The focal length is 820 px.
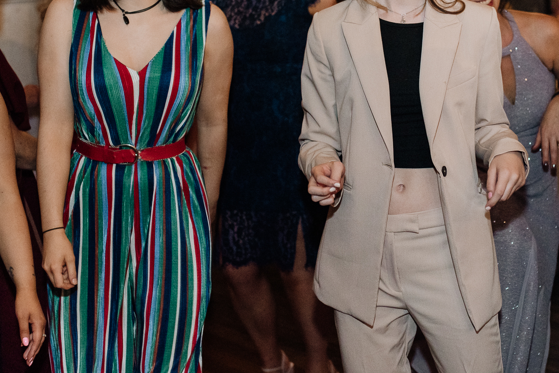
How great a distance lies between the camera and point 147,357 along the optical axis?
211 cm

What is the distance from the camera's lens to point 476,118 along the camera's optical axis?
1.91 metres

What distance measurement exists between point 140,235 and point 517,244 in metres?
1.06

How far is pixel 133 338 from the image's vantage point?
2108 millimetres

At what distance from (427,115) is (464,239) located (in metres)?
0.29

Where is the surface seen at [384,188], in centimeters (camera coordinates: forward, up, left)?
(182, 0, -23)

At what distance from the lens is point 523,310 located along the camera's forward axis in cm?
236

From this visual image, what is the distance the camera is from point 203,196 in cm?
218

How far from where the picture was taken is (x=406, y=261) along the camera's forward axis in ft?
6.05

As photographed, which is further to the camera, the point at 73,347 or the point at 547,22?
the point at 547,22

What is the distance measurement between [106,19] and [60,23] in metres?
0.11

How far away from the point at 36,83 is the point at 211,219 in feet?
6.10

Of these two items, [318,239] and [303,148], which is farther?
[318,239]

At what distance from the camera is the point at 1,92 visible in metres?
2.25

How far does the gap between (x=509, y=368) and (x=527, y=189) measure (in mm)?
544

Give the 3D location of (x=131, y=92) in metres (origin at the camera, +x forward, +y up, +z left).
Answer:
(2.02, 0.23, 0.36)

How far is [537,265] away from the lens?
2.40 m

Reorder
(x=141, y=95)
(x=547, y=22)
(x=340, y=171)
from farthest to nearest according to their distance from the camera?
(x=547, y=22), (x=141, y=95), (x=340, y=171)

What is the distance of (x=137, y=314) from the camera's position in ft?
6.91

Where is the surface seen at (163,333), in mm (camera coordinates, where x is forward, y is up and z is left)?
(2108, -372, 294)

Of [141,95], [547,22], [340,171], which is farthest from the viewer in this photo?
[547,22]

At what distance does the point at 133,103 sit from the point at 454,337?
0.94 m

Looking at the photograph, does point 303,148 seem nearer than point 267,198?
Yes
